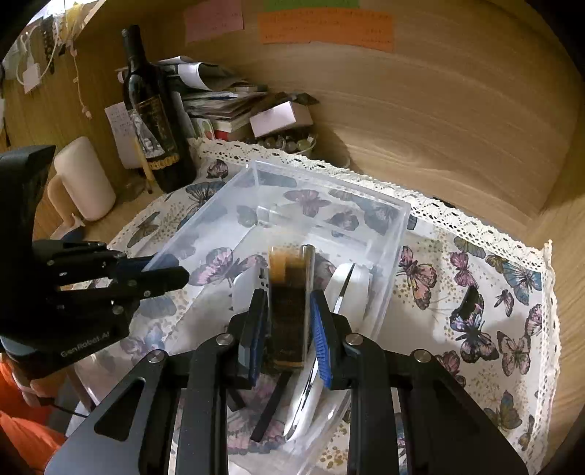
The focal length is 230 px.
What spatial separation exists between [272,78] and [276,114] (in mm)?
99

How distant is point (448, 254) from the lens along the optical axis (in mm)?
224

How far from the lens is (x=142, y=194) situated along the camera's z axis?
350 millimetres

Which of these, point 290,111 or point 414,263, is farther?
point 290,111

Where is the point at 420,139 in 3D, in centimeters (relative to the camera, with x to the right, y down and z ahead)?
(19.9, -15.4, 26.9)

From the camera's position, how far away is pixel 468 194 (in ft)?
0.898

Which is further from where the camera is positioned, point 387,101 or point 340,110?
point 340,110

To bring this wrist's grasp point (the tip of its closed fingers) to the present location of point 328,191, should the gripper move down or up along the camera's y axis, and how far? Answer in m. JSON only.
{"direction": "up", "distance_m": 0.084}

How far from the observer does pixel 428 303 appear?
19.2 centimetres

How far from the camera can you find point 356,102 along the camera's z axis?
281 mm

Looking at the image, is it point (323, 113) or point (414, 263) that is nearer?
point (414, 263)

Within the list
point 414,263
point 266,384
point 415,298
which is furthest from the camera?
point 414,263

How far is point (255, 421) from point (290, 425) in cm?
3.8

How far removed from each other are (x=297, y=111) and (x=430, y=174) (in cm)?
22.8

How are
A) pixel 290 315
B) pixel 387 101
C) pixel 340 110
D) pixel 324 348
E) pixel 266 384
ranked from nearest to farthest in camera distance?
pixel 324 348 < pixel 290 315 < pixel 266 384 < pixel 387 101 < pixel 340 110

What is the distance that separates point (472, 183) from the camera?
0.850 ft

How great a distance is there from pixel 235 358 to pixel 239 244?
185mm

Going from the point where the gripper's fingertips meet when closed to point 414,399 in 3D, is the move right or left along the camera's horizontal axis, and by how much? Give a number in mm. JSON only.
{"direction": "right", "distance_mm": 39}

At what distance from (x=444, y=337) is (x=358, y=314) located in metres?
0.108

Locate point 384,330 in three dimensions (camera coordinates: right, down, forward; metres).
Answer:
(0.088, 0.080, 0.180)

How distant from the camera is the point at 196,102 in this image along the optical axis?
0.880 feet

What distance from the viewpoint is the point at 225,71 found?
29.3 centimetres

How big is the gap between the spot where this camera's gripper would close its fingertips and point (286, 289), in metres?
0.011

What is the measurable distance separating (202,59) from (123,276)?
0.437 meters

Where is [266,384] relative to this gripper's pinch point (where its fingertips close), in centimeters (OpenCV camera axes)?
(-1.7, 7.8, 2.6)

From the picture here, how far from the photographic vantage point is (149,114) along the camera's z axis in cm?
23.6

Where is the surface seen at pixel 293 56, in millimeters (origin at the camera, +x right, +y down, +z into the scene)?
(10, -289, 263)
